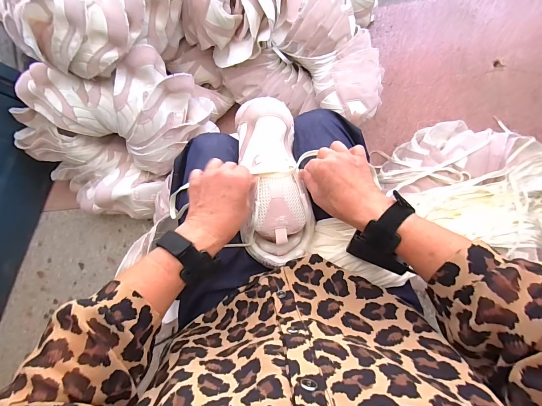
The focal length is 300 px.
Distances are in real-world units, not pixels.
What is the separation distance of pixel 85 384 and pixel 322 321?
21.0 cm

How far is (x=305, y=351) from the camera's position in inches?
9.47

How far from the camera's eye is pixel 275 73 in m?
0.748

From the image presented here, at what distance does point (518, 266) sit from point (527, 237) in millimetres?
547

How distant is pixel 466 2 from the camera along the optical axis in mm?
850

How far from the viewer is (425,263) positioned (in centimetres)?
28.1

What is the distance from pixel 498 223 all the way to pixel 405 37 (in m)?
0.582

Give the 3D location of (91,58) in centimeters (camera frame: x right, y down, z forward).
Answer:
(-36.0, -29.1, 58.4)

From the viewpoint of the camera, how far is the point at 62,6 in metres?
0.538

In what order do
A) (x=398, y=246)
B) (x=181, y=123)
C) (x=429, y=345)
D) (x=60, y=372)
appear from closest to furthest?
(x=60, y=372)
(x=429, y=345)
(x=398, y=246)
(x=181, y=123)

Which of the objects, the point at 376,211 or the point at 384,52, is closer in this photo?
the point at 376,211

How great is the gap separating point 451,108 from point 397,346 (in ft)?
2.656

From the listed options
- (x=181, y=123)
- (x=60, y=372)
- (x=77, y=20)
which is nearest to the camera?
(x=60, y=372)

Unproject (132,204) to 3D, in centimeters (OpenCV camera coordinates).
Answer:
(-36.5, 0.4, 77.9)

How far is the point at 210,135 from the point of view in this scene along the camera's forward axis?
1.562 feet

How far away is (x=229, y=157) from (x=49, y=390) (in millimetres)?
331

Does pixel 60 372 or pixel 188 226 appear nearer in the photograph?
pixel 60 372

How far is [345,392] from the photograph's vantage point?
0.193m

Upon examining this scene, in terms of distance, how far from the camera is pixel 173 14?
0.639 m

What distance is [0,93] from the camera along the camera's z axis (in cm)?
67.9

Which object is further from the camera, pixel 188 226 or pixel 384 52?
pixel 384 52

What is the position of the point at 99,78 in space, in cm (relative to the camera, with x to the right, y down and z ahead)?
(-37.7, -27.5, 64.3)

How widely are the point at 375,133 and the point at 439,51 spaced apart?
299mm
